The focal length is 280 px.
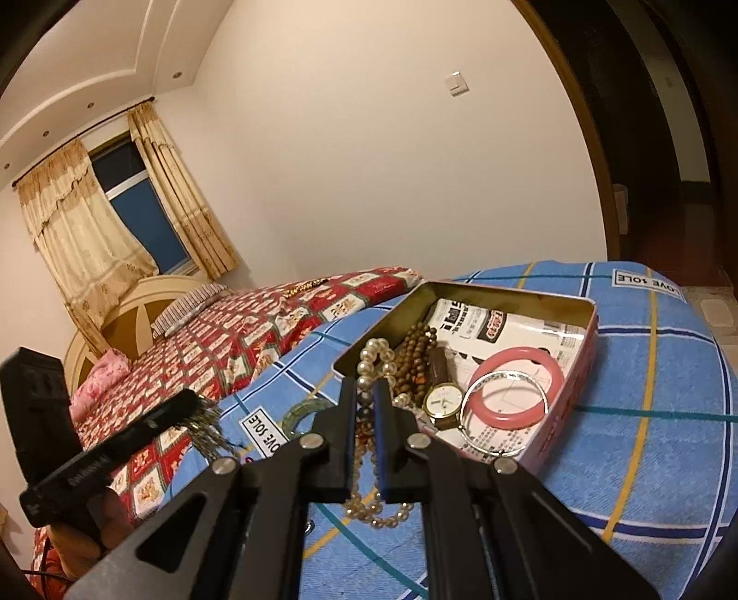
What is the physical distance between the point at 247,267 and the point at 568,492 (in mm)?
2454

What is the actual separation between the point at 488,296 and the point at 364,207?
145.2cm

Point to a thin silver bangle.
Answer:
(470, 415)

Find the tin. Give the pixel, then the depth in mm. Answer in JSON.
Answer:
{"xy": [507, 291], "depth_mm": 223}

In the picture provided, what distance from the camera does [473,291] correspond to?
260 mm

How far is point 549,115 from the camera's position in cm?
67.1

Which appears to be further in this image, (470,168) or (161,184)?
(161,184)

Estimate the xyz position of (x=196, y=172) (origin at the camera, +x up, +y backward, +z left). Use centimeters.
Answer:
(120.0, -186.6, 137.5)

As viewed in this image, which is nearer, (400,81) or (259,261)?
(400,81)

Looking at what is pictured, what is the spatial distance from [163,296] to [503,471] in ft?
7.408

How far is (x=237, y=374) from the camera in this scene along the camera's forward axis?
456 mm

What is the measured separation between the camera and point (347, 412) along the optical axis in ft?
0.313

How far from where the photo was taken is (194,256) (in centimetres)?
188.9

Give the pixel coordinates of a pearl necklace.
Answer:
(376,360)

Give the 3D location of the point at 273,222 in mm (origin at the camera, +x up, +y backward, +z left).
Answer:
(790, -2238, 740)

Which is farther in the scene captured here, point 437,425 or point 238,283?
point 238,283

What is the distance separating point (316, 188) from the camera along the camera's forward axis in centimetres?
168.8

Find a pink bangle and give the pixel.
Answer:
[518, 393]

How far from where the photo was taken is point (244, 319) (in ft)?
2.727

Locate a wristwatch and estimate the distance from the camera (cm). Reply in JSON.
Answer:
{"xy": [443, 400], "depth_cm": 20.6}

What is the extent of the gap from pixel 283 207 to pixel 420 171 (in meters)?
1.215

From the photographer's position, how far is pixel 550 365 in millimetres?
181
